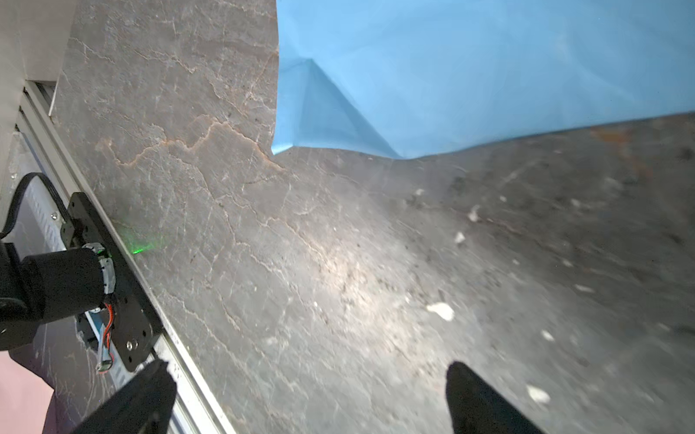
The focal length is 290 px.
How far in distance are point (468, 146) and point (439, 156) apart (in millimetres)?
14

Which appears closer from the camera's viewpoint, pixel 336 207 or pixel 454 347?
pixel 454 347

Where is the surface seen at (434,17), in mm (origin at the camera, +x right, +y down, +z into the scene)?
(45, -99, 159)

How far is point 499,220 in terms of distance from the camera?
156mm

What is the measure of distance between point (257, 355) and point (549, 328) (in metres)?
0.18

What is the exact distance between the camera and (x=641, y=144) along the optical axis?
0.14 m

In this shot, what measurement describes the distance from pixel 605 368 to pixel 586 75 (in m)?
0.12

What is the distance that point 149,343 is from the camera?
0.858 ft

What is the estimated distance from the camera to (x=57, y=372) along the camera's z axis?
0.35 metres

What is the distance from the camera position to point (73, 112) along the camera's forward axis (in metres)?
0.31

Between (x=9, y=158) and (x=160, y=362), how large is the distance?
0.58m

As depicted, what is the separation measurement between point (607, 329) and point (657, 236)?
0.135ft

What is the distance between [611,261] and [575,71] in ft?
0.26

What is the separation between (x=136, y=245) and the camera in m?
0.28

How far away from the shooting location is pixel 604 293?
143 mm

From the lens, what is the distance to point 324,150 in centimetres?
18.9

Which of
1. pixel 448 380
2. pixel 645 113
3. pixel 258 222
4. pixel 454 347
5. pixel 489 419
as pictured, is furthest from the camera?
pixel 258 222

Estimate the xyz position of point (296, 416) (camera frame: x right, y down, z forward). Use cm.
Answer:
(-3.8, 13.3, 21.0)

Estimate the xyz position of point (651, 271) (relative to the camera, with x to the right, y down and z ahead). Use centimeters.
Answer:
(12.3, 2.1, 13.7)

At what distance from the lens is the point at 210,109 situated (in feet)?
0.74

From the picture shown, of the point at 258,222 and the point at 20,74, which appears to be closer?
the point at 258,222

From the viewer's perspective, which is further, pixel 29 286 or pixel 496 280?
pixel 29 286

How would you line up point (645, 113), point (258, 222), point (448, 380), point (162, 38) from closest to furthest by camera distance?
point (448, 380), point (645, 113), point (258, 222), point (162, 38)
